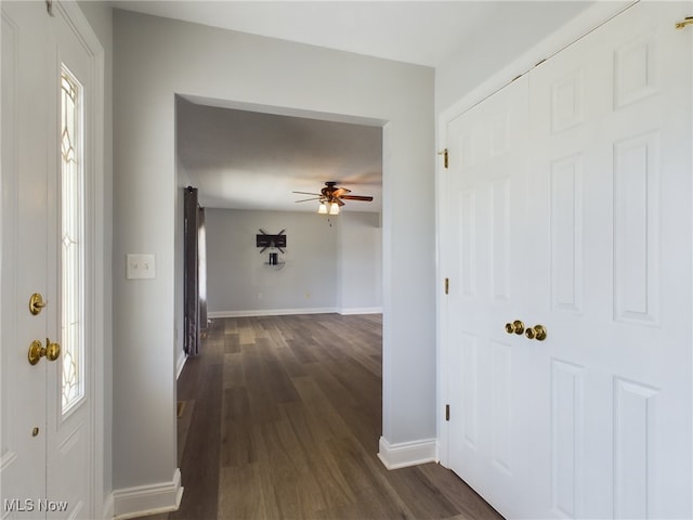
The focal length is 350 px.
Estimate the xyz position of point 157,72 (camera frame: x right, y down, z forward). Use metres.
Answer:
(-0.92, -0.92, 1.71)

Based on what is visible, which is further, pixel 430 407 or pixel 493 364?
pixel 430 407

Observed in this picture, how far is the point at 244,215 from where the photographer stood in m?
7.86

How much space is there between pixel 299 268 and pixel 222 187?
9.91 feet

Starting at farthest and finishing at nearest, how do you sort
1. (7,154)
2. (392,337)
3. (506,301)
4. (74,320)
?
1. (392,337)
2. (506,301)
3. (74,320)
4. (7,154)

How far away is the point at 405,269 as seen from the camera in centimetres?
210

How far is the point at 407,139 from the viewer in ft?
6.93

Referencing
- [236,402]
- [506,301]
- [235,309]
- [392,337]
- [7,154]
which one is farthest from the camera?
[235,309]

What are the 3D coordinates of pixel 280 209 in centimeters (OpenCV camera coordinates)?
(-148, -114, 788)

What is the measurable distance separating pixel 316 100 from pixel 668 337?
1830 mm

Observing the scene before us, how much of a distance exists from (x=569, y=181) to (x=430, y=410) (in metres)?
1.50

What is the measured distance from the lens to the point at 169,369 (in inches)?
67.6

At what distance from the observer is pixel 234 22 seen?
1.75 meters

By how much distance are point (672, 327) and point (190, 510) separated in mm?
2090

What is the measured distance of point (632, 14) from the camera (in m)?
1.12

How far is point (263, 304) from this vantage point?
26.3ft

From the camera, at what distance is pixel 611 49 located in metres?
1.18

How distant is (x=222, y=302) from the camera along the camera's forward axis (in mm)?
7750

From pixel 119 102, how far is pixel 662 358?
7.68 feet

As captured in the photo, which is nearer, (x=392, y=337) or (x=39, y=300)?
(x=39, y=300)

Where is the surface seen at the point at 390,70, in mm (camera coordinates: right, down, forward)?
(262, -1127, 2082)

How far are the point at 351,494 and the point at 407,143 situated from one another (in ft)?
6.47

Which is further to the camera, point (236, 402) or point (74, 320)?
point (236, 402)
